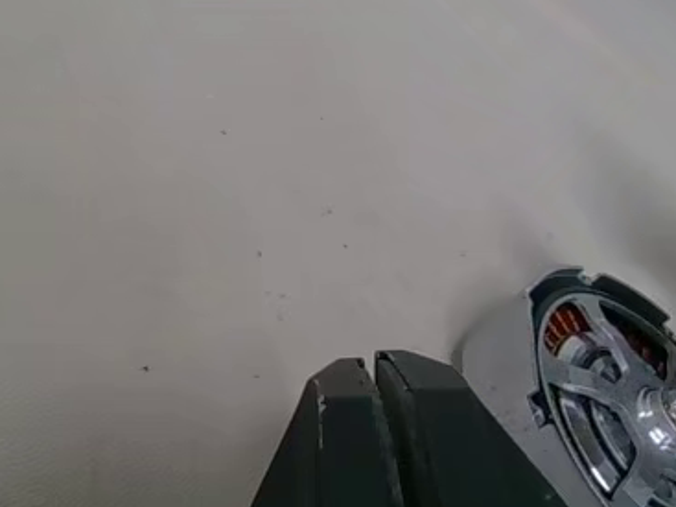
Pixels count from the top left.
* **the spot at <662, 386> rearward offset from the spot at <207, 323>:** 5 cm.
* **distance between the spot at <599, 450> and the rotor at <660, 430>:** 3 cm.
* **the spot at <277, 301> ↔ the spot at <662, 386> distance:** 11 cm.
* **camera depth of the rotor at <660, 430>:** 19 cm.
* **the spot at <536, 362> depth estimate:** 18 cm.
